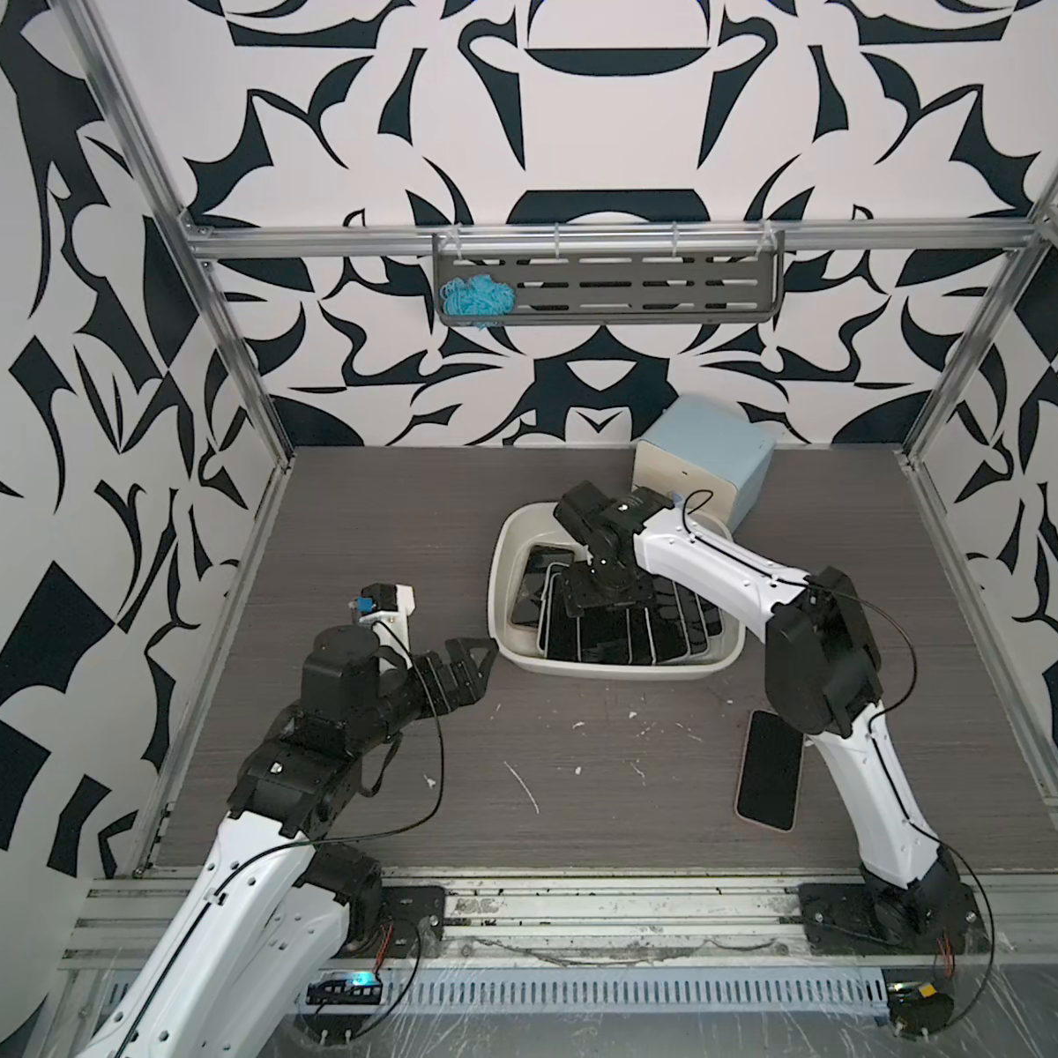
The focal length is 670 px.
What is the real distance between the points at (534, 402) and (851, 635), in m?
0.722
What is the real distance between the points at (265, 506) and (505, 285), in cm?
61.9
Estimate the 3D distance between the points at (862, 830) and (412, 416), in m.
0.935
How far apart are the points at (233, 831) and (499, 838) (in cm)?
38.4
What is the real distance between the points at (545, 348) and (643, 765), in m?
0.662
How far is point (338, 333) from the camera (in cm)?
107.7
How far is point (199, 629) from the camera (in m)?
1.016
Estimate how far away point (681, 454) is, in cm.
101.0
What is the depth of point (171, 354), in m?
0.947
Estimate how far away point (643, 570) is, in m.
0.715
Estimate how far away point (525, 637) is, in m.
0.966
